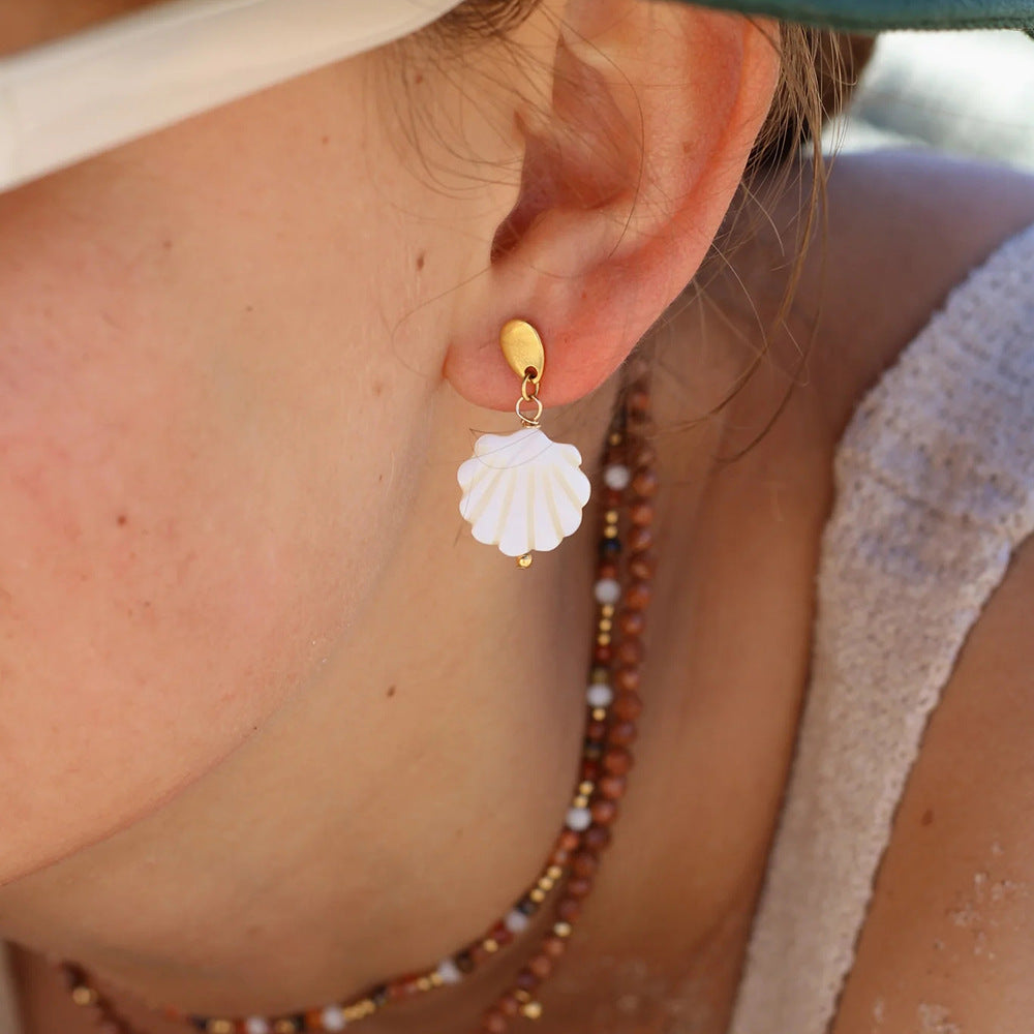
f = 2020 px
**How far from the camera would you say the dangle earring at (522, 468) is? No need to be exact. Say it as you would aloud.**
twenty-five centimetres

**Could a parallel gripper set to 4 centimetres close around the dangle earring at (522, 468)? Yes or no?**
yes

